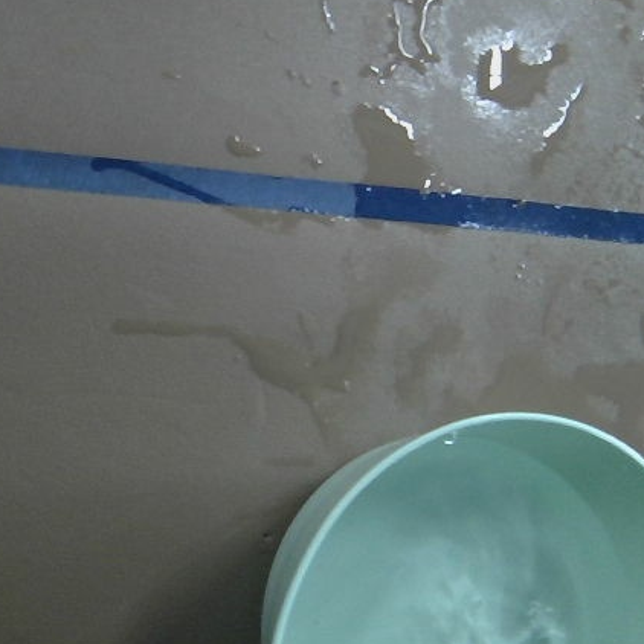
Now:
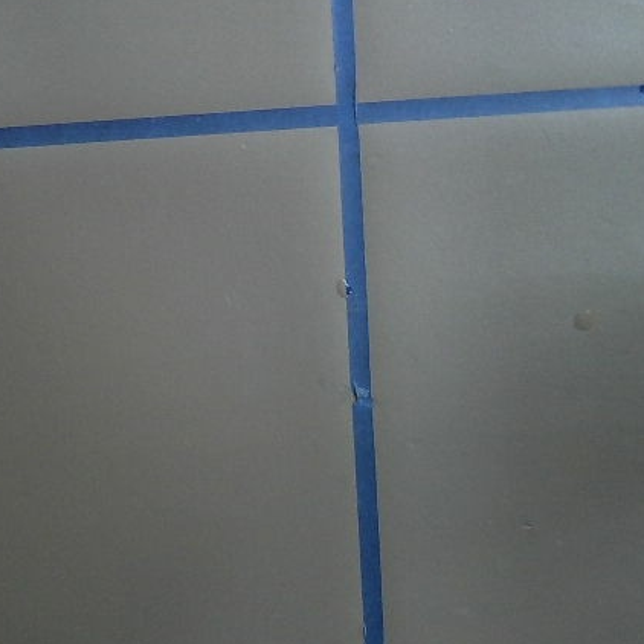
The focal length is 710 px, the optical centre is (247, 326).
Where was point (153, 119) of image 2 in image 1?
out of view
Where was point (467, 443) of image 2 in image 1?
out of view
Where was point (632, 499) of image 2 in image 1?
out of view
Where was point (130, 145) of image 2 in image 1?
out of view
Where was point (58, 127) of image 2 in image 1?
out of view
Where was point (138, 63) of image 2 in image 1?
out of view
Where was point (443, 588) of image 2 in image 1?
out of view
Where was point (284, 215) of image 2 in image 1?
out of view
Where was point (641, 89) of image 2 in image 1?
[94, 164]
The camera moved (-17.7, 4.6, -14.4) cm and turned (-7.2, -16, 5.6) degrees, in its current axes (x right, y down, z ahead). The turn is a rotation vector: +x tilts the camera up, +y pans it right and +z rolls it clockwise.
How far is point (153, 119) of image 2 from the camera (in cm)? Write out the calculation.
Same point in image 1: out of view, so can't triangulate
Depth by eye ≈ 33.6 cm
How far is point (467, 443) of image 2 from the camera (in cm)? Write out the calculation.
Same point in image 1: out of view, so can't triangulate
Depth by eye ≈ 34.4 cm
